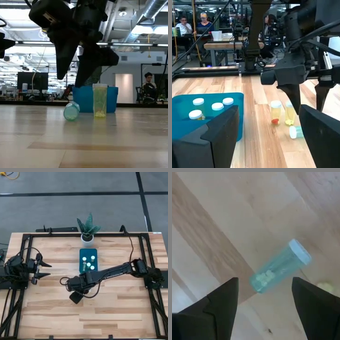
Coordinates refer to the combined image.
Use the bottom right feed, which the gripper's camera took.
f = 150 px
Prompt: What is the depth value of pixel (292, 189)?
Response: About 6 inches.

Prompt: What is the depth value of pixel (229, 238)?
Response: About 7 inches.

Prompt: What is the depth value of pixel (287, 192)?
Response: About 6 inches.

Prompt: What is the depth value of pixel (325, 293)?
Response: About 3 inches.

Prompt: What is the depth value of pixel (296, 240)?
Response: About 6 inches.

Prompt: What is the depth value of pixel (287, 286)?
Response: About 7 inches.

